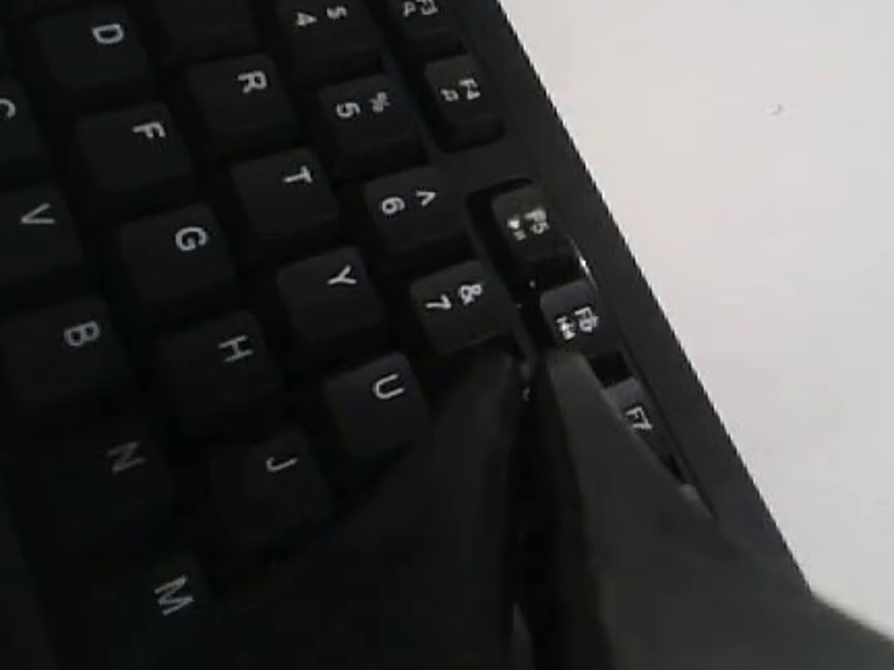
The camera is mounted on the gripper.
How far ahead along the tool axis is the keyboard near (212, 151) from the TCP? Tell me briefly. Looks like 5.7 centimetres.
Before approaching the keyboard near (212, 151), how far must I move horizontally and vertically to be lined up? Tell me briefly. It needs 4.9 centimetres to the left and 2.2 centimetres up.
